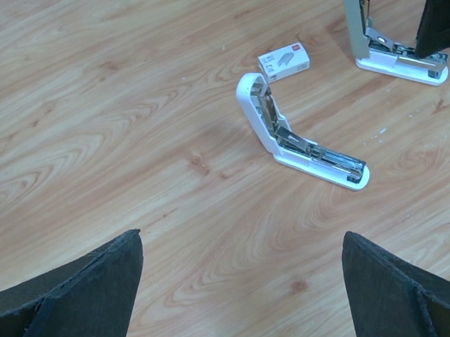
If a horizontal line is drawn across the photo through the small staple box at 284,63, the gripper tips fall below it.
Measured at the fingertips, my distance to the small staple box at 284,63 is 13.2 inches.
